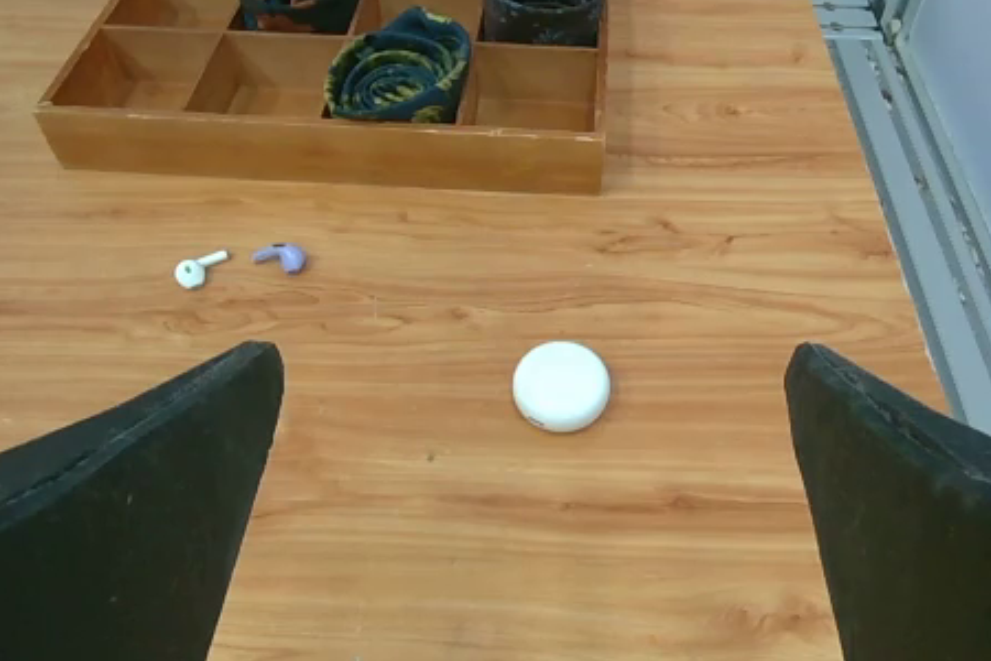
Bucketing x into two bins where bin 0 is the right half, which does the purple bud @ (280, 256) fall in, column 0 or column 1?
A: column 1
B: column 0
A
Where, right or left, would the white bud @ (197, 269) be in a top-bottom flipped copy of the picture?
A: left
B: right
A
